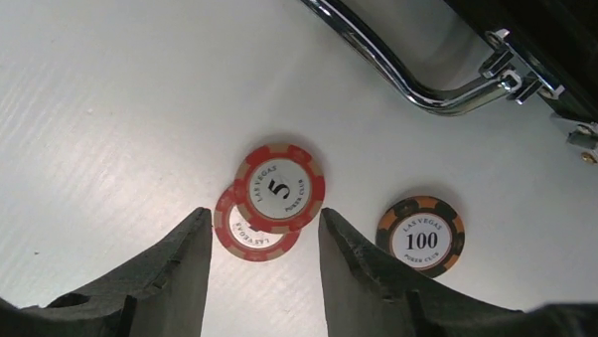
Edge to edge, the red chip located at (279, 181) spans 4.0 centimeters.
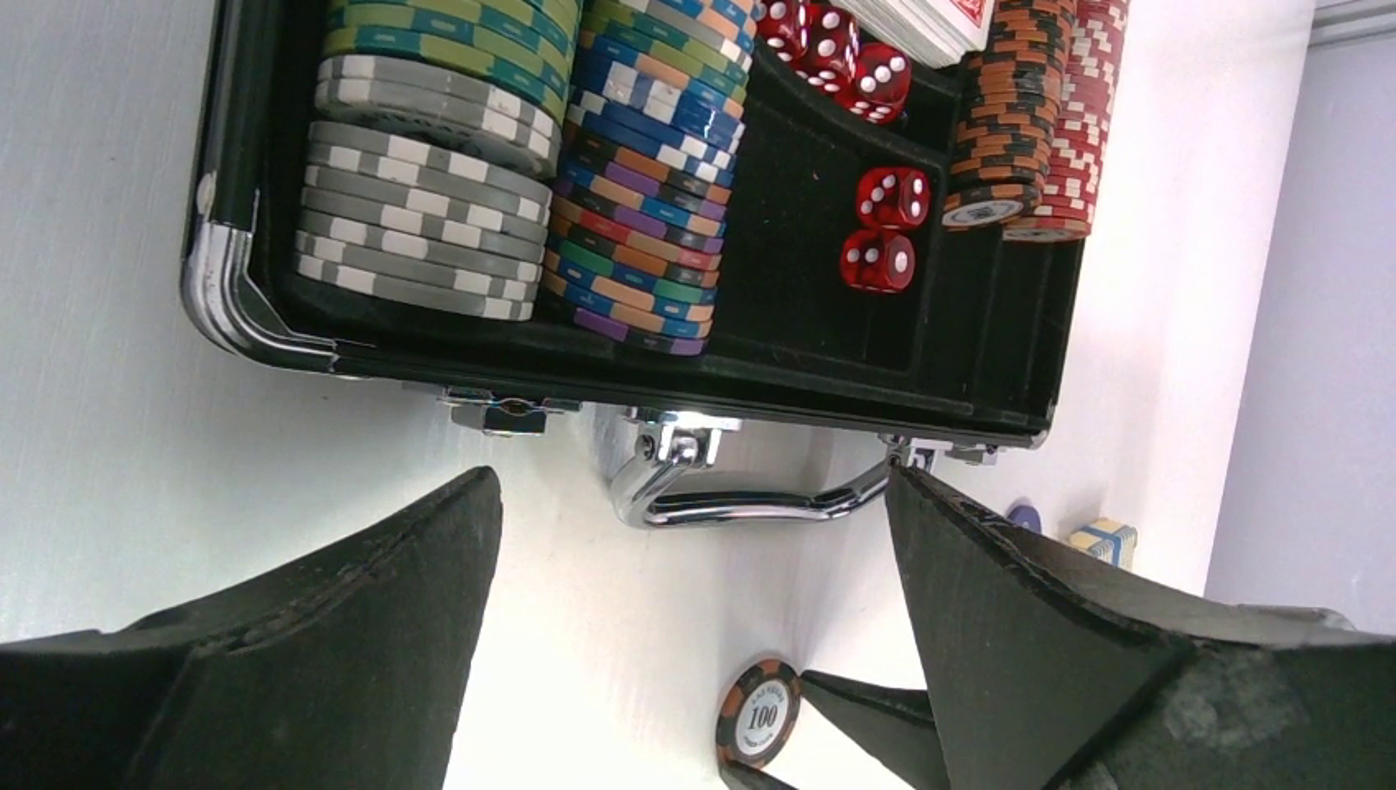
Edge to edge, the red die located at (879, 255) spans 2.3 centimeters.
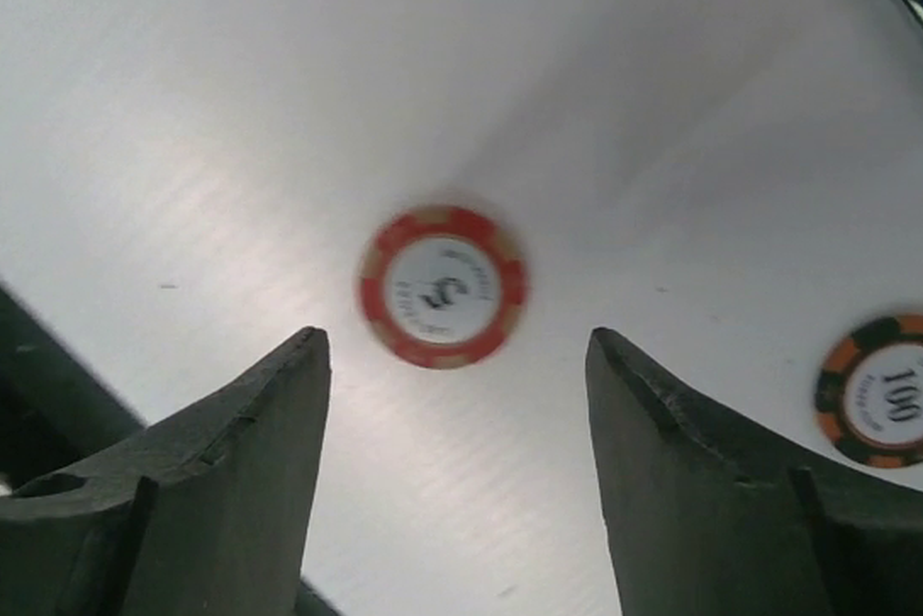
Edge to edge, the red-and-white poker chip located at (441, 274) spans 3.9 centimeters.
